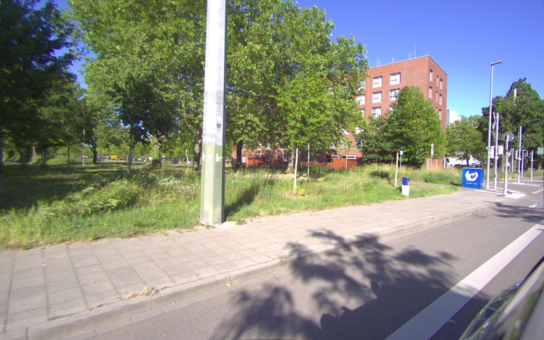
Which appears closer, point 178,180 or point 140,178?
point 140,178

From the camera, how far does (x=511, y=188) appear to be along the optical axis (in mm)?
19527

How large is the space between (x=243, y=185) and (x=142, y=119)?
6090 millimetres

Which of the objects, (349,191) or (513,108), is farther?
(513,108)

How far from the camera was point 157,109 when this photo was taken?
12887mm

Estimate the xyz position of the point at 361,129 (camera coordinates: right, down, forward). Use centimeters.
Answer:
(740, -283, 2230)

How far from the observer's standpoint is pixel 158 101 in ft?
47.9

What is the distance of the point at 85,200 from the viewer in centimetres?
600

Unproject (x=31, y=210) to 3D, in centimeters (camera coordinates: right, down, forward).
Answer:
(-495, 89, 589)

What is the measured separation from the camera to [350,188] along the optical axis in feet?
40.6

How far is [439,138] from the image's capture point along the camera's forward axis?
1722 inches

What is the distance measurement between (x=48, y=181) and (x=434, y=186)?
20.7m

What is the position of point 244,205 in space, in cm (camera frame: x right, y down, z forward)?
(-67, 102, 772)

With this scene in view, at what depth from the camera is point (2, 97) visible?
8522 mm

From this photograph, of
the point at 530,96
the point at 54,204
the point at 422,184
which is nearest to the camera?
the point at 54,204

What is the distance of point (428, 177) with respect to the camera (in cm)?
2220

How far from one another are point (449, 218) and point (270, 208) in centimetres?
545

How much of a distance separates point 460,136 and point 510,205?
65.8 metres

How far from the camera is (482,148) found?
64127mm

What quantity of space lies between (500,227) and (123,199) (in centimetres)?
974

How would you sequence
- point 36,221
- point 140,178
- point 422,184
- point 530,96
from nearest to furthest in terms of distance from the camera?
1. point 36,221
2. point 140,178
3. point 422,184
4. point 530,96

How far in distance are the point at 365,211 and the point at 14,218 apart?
27.0 ft

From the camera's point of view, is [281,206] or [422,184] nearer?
[281,206]
